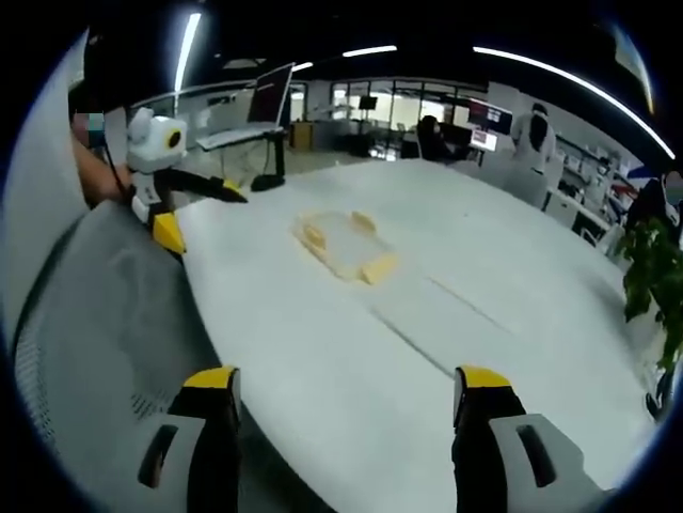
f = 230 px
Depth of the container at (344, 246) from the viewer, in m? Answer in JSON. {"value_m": 0.36}
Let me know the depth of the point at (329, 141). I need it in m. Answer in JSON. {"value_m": 4.34}
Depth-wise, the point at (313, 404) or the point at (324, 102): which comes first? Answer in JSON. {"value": "point at (313, 404)"}
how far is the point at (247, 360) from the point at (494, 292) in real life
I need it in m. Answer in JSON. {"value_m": 0.35}
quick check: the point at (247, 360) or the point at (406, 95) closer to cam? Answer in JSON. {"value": "point at (247, 360)"}
